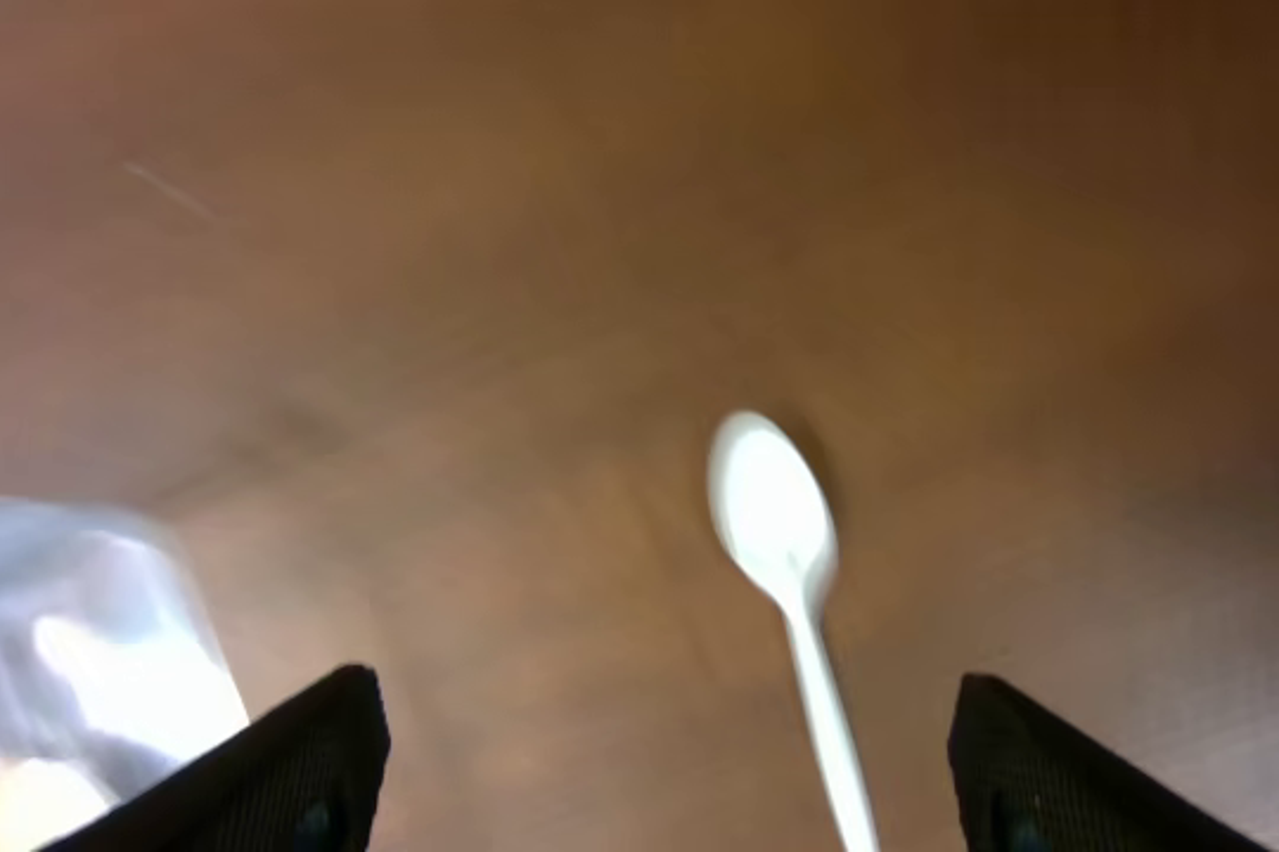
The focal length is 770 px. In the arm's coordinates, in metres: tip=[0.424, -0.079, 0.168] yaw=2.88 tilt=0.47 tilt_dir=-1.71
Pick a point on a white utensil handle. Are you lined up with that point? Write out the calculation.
White utensil handle: at (818, 685)
Going straight down, the gripper lands at: (699, 539)
Error right in the image ≈ 0.042 m
Error up in the image ≈ -0.050 m
Image right, in the arm's axes = (cos(yaw), sin(yaw)) = (cos(2.88), sin(2.88)) = (-0.966, 0.259)
Image up, in the arm's axes = (-sin(yaw), cos(yaw)) = (-0.259, -0.966)
Move = error right * image right + error up * image up = 0.042 * (-0.966, 0.259) + (-0.050) * (-0.259, -0.966) = (-0.028, 0.059) m
New position = tip + move = (0.424, -0.079) + (-0.028, 0.059) = (0.396, -0.020) m
Distance to move = sqrt((-0.028)^2 + 0.059^2) = 0.065 m
Lined up (within 0.02 m)? 0.065 >= 0.02, so no
